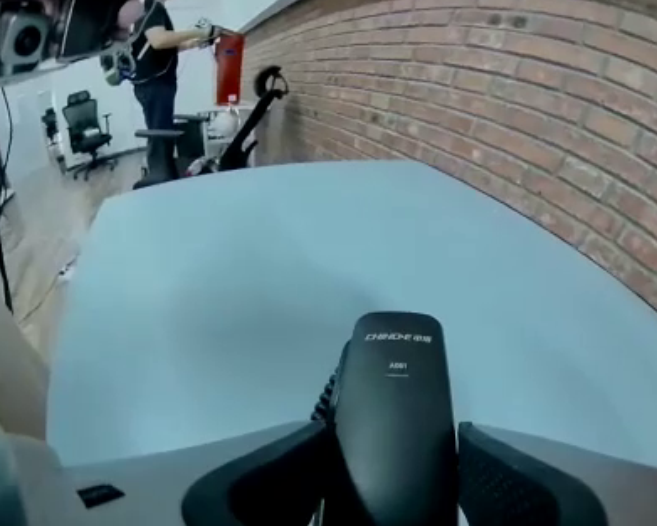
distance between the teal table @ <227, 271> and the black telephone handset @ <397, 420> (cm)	25.1
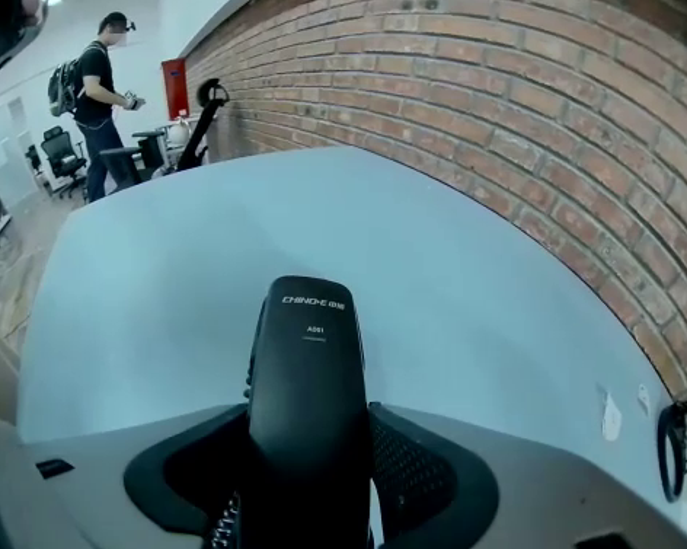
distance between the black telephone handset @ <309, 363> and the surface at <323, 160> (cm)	53.5
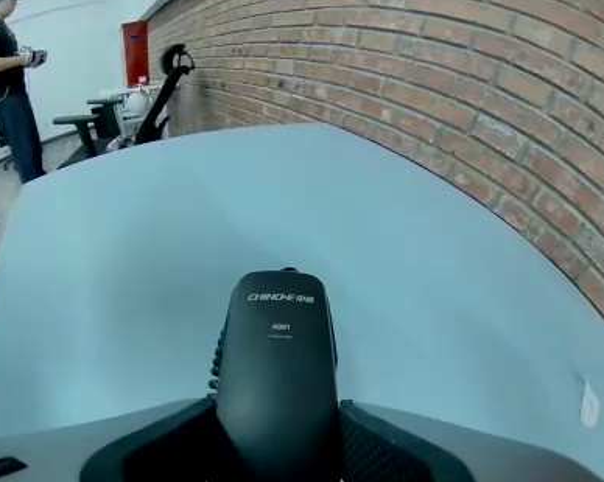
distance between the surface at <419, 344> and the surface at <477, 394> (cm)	7.2
